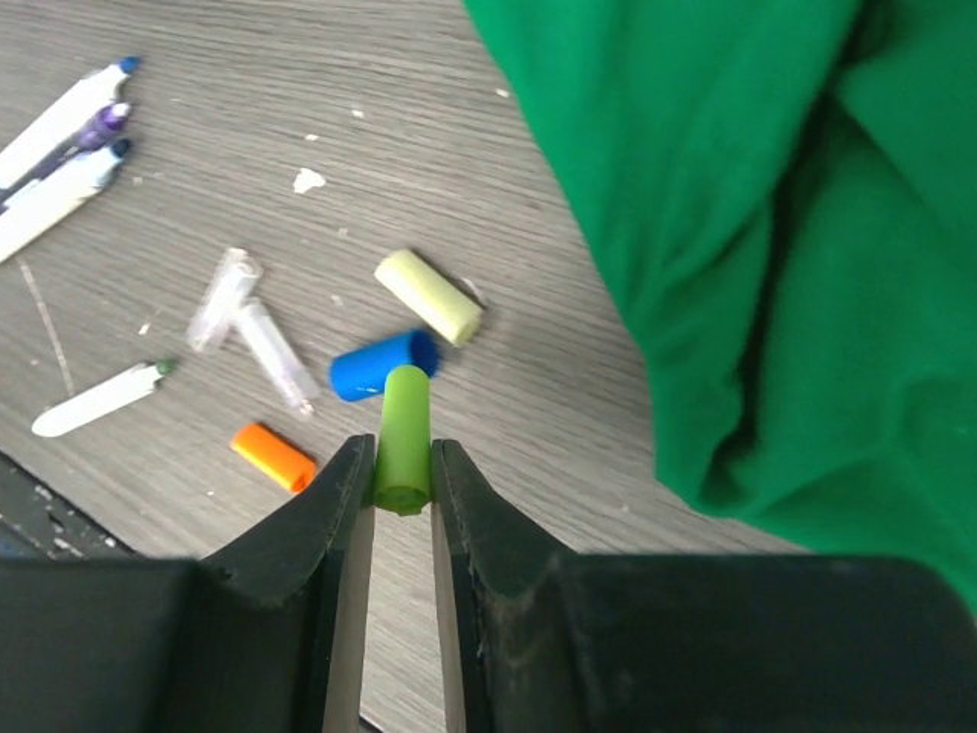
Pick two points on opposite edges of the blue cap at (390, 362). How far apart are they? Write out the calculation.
Actual span: about 3.4 cm
Opposite edges: (330, 382), (436, 348)
Span in pixels = sqrt((436 - 330)^2 + (382 - 348)^2) = 111 px
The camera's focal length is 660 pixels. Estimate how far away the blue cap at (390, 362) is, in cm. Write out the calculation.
Depth = focal length * actual span / span in pixels = 660 * 3.4 / 111 = 20.2 cm
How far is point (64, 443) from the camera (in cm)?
32.2
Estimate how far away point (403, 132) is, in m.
0.18
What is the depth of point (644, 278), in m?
0.14
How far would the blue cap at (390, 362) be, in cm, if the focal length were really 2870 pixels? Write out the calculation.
Depth = focal length * actual span / span in pixels = 2870 * 3.4 / 111 = 87.9 cm
